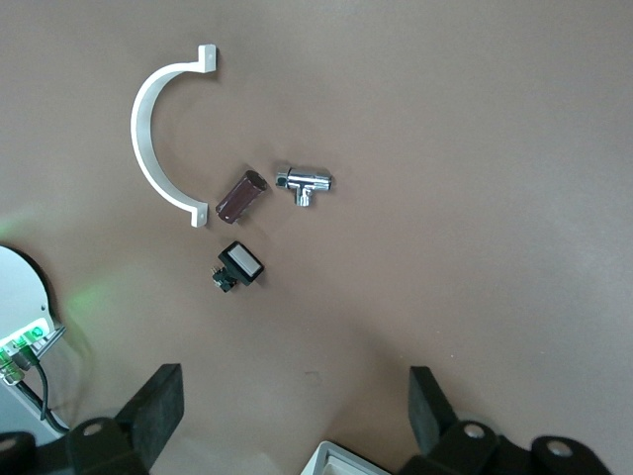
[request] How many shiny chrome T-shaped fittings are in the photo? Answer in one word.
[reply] One
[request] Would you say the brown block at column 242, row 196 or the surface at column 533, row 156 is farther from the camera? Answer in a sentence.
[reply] Looking at the brown block at column 242, row 196 and the surface at column 533, row 156, the one further back is the brown block at column 242, row 196.
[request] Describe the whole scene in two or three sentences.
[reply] A few small items lie on a plain tan surface: a white C-shaped bracket, a dark brown cylindrical piece, a chrome T-shaped fitting and a small black part with a pale rectangular face. Black gripper fingers reach in from the bottom edge. At the left edge is part of a white device with cables and a green glow.
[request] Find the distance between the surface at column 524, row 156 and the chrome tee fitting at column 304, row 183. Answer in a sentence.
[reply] The chrome tee fitting at column 304, row 183 lies at a distance from the surface at column 524, row 156 of about 21.7cm.
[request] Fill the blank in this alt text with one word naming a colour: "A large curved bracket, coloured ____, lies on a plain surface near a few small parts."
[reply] White
